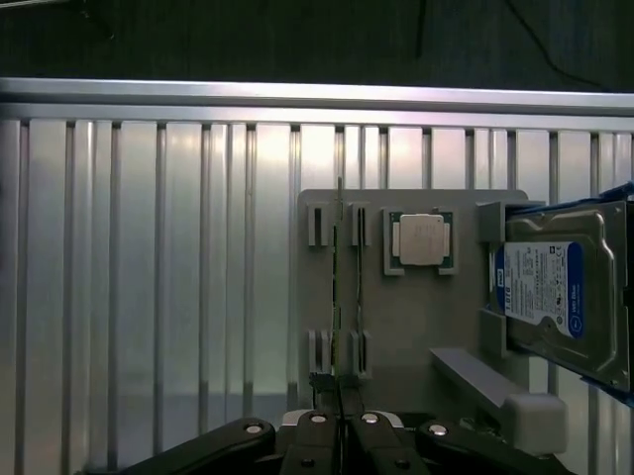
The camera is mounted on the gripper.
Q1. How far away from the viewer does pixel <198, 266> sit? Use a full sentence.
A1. The range from the camera to pixel <198, 266> is 345 millimeters.

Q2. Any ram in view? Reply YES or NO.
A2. YES

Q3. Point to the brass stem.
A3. I don't see a brass stem.

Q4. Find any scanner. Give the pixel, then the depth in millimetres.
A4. I can't tell, because I don't see any scanner.

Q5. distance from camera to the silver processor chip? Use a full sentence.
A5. The estimated depth of the silver processor chip from the camera is 331 millimeters.

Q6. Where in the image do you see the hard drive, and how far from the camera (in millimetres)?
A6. <555, 297>, 253 millimeters

